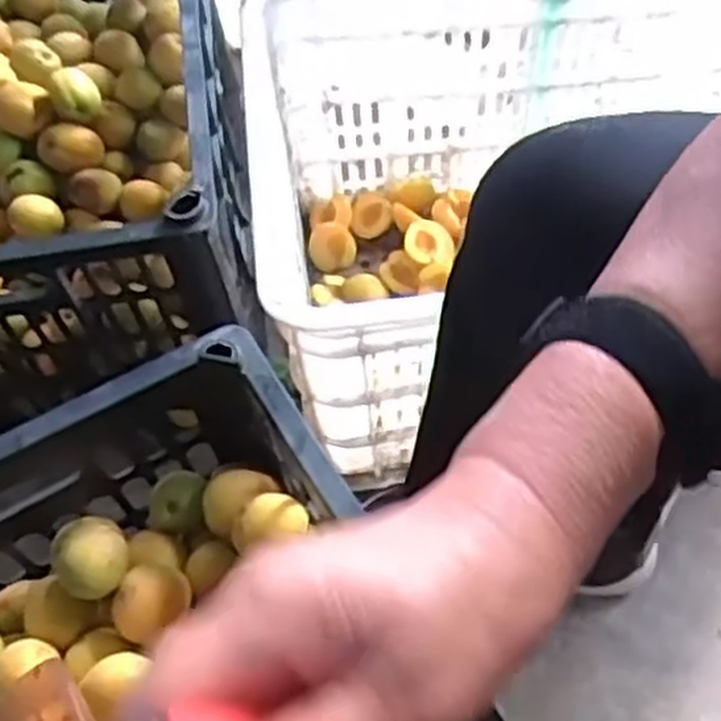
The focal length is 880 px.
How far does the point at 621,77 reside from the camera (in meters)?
0.85

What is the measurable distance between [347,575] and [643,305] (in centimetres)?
12.3

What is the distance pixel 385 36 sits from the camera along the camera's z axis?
2.614ft

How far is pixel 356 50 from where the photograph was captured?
811 mm

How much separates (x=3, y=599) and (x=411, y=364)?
1.067ft

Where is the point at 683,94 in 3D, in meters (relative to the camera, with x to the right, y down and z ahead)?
(0.330, -0.266, 0.873)

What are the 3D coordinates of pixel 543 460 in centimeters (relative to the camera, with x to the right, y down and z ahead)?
(5.2, 2.8, 23.7)

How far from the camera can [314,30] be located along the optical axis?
794mm

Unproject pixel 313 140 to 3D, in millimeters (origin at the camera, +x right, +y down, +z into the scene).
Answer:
(-40, -212, 887)

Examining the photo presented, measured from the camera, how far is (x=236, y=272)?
2.332 ft

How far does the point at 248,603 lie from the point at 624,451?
0.360 feet

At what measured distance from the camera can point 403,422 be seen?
2.402ft

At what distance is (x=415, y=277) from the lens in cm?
88.5

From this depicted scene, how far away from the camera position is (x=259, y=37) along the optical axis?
0.74 meters

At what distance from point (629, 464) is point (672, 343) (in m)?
0.04

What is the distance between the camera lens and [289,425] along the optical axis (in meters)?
0.53
